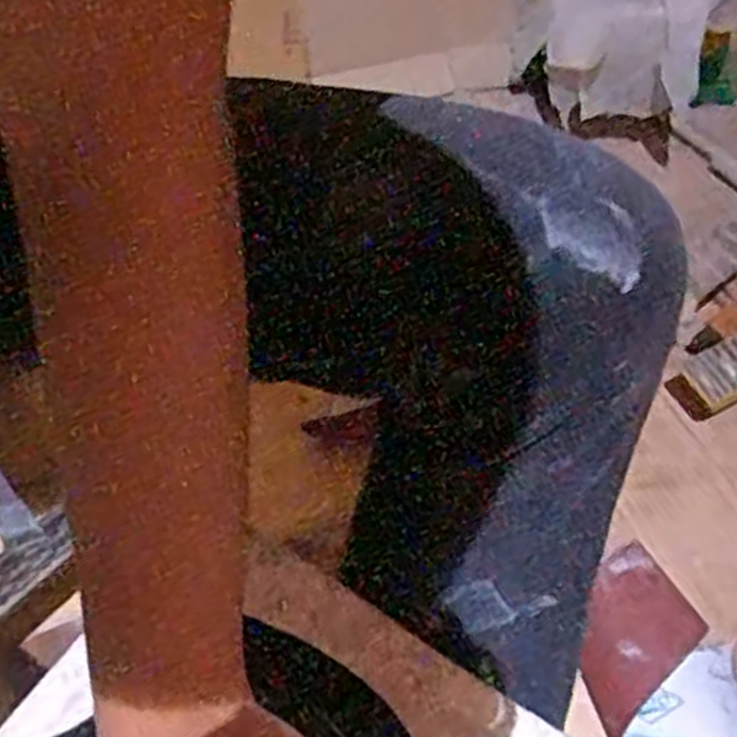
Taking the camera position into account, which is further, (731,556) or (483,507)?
(731,556)

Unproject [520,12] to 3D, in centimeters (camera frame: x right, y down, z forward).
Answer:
(22.4, -52.7, 130.6)

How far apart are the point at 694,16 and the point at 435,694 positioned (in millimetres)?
982

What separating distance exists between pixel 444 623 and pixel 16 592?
476 mm

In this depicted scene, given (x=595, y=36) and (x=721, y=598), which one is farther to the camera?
(x=595, y=36)

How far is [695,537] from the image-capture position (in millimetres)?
947

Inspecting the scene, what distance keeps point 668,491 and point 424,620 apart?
0.593 meters

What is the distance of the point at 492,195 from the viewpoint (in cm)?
36.1

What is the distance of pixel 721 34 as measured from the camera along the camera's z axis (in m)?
1.253

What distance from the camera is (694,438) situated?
1.008 meters

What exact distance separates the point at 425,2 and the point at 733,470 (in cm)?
86.7

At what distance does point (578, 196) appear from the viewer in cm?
35.7

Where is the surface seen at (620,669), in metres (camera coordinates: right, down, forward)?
(0.218, 0.259, 0.801)

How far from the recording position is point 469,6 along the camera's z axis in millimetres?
1364

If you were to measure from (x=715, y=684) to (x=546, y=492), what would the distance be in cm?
51.7

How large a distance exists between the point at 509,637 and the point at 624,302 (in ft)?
0.645

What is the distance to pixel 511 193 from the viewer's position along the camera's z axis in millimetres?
360

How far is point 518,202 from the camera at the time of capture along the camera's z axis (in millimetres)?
358

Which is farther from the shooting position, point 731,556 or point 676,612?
point 731,556

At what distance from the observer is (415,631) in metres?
0.468

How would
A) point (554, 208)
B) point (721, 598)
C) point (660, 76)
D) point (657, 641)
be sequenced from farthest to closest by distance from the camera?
point (660, 76) > point (721, 598) > point (657, 641) > point (554, 208)

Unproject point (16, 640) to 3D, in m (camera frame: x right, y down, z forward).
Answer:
(-0.343, 0.264, 0.891)

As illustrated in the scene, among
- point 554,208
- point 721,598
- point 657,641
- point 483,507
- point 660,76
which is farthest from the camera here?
point 660,76
